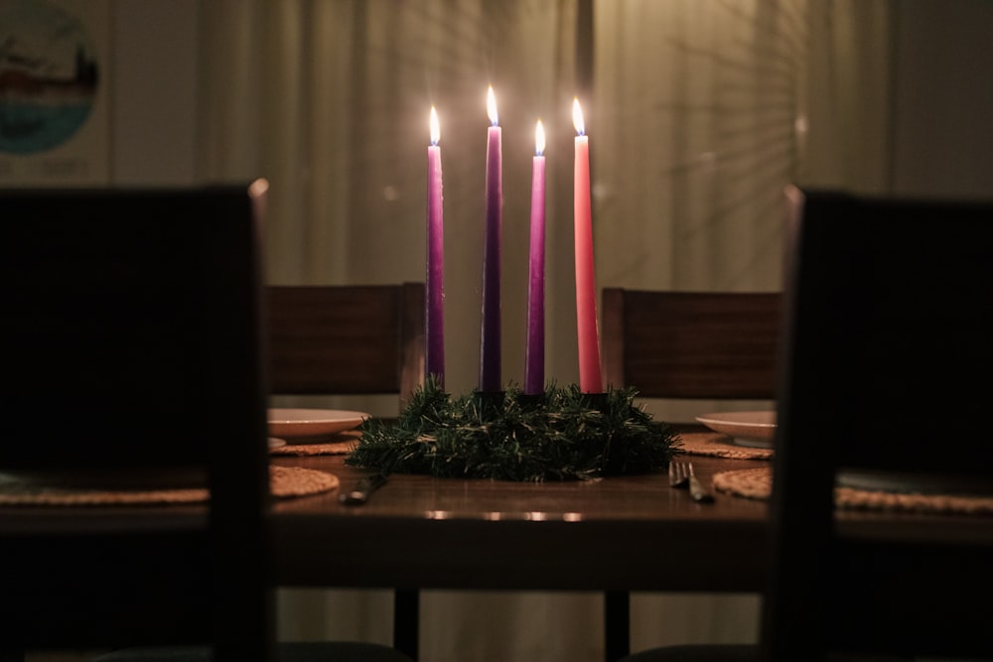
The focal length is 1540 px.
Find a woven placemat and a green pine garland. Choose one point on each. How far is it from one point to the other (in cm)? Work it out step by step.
Woven placemat: pixel (719, 447), depth ~ 173.4 cm
Green pine garland: pixel (518, 435), depth ~ 145.7 cm
Gap in the image plane ~ 23.3 cm
Depth gap = 173.4 - 145.7 = 27.7 cm
Straight-line distance = sqrt(gap in the image plane**2 + depth gap**2) = sqrt(23.3**2 + 27.7**2) = 36.2 cm
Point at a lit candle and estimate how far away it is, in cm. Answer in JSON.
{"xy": [492, 260], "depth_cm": 141.3}
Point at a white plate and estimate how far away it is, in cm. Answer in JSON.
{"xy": [312, 423], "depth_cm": 166.5}
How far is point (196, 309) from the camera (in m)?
1.098
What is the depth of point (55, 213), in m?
1.086
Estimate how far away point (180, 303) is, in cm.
109.8
